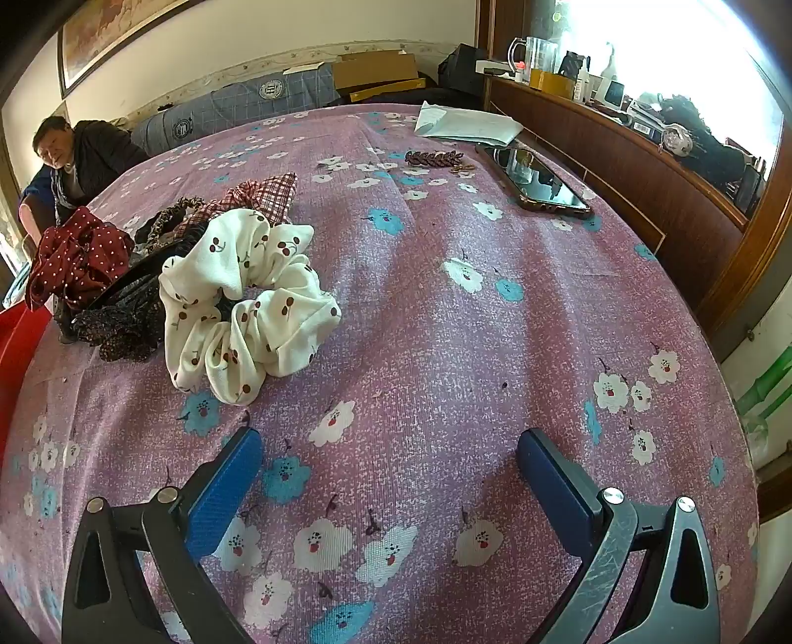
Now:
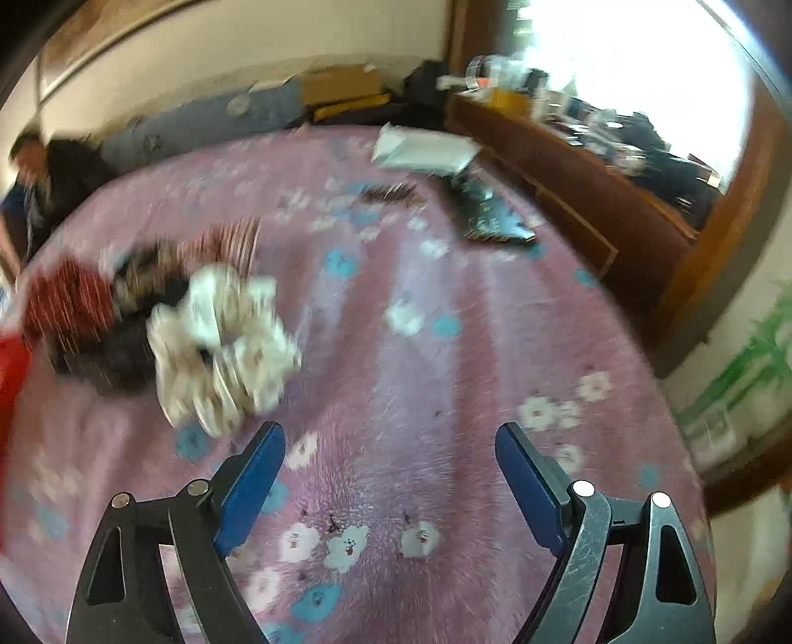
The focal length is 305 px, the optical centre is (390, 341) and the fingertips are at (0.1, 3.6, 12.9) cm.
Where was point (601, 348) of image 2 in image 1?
[668, 326]
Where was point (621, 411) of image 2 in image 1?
[691, 396]
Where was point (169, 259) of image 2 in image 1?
[194, 214]
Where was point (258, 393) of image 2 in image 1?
[284, 351]
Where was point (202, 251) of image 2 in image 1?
[231, 206]
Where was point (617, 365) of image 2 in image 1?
[684, 346]
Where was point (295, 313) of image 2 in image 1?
[333, 269]
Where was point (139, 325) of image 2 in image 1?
[153, 281]
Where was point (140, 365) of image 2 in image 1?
[152, 328]
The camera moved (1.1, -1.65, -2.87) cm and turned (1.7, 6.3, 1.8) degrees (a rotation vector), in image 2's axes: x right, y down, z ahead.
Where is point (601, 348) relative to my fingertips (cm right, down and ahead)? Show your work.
Match in image 1: (668, 326)
Lens distortion: too large to triangulate
Depth ≈ 19.0 cm
Right of the camera ≈ 15.8 cm
Down from the camera ≈ 0.5 cm
Offset = (right, down, depth) − fingertips = (15.8, 0.5, 19.0) − (0.1, 3.6, 12.9) = (15.7, -3.1, 6.1) cm
Between the fingers? no
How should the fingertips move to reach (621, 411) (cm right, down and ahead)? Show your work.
Match in image 1: (691, 396)
Lens distortion: too large to triangulate
Depth ≈ 15.8 cm
Right of the camera ≈ 15.5 cm
Down from the camera ≈ 4.7 cm
Offset = (right, down, depth) − fingertips = (15.5, 4.7, 15.8) − (0.1, 3.6, 12.9) = (15.4, 1.1, 2.9) cm
Between the fingers? no
